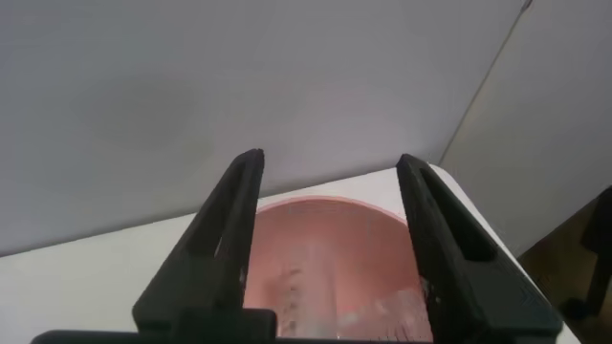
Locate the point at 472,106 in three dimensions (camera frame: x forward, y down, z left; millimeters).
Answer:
(273, -61, -150)

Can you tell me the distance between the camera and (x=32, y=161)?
0.18 m

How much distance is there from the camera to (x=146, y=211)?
246 millimetres

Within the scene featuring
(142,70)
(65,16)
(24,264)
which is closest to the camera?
(65,16)

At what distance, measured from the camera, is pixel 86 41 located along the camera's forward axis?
14.5 cm

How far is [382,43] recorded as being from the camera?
19.6cm

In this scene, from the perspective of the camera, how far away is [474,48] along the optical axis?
22.4 cm

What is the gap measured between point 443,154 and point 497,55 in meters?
0.11

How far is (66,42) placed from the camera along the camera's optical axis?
0.14 meters

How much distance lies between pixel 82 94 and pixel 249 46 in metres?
0.09

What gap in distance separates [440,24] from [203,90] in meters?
0.16

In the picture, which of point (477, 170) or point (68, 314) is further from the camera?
point (477, 170)

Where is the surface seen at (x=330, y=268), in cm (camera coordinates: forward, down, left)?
(20.3, 6.0, -1.7)

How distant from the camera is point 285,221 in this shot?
0.619 feet

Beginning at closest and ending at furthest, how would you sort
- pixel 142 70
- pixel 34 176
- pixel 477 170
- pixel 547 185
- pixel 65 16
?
pixel 65 16 < pixel 142 70 < pixel 34 176 < pixel 477 170 < pixel 547 185

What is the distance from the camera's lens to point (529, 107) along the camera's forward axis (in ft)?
0.97

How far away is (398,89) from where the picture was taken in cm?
23.1

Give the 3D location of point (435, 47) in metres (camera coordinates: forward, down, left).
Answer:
(0.212, -0.088, -0.091)

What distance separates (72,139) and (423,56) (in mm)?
230

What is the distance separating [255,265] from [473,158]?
0.888ft

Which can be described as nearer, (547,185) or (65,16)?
(65,16)

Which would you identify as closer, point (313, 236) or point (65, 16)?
point (65, 16)

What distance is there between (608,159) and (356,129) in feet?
1.37
